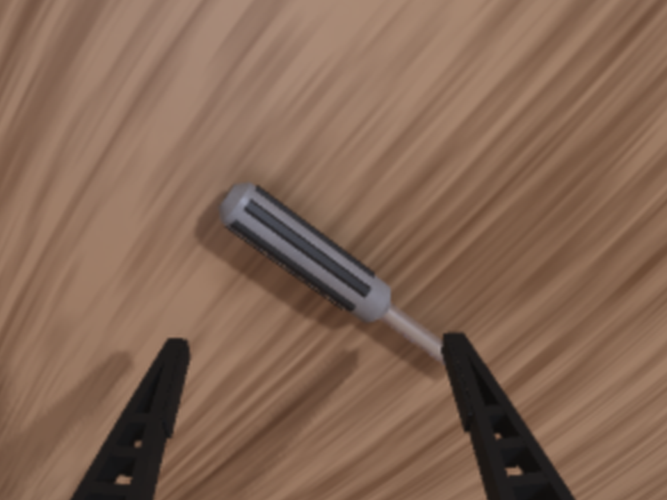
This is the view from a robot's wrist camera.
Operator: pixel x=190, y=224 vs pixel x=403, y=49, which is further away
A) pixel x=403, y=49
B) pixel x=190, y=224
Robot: B
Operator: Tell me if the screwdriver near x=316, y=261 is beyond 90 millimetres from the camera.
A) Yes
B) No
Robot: A
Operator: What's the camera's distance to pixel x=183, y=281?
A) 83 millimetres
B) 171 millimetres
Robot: B
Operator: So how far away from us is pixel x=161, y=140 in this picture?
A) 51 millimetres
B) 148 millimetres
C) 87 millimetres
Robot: B
